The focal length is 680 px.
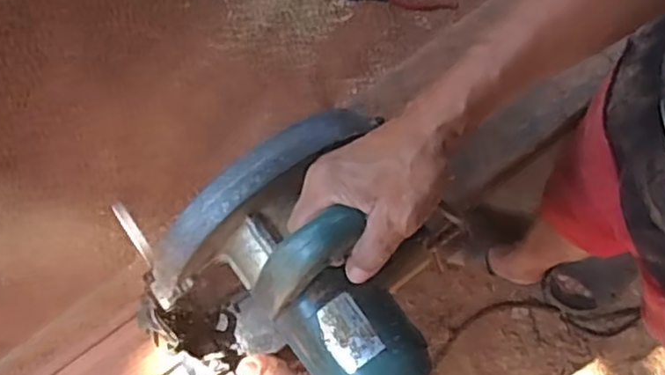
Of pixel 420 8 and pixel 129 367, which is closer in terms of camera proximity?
pixel 129 367

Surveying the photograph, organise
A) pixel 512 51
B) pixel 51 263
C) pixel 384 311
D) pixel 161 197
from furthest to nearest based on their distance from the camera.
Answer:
pixel 161 197 → pixel 51 263 → pixel 384 311 → pixel 512 51

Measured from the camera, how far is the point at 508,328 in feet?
4.453

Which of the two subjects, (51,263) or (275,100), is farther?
(275,100)

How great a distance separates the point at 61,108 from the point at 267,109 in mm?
310

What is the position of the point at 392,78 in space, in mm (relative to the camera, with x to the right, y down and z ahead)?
(71, -128, 797)

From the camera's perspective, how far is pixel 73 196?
3.324 ft

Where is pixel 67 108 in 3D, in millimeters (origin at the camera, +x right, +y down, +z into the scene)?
(-400, -119, 1016)

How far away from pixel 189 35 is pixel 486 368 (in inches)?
32.96

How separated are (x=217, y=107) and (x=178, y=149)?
0.288 feet

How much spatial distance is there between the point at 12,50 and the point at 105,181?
0.232 metres

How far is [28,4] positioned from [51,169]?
242 millimetres

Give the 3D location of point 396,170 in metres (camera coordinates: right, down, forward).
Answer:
(0.042, -0.011, 0.450)

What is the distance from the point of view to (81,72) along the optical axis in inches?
39.97

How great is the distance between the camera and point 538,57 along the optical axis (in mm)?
468

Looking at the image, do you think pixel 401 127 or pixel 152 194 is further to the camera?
pixel 152 194

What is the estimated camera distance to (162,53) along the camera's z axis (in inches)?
41.36

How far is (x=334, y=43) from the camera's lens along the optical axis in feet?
3.599

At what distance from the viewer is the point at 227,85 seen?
1055 millimetres

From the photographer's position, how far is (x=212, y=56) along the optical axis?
1.066m

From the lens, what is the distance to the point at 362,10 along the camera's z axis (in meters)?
1.113

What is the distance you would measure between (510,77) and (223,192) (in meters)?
0.219

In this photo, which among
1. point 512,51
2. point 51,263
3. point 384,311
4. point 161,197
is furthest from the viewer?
point 161,197
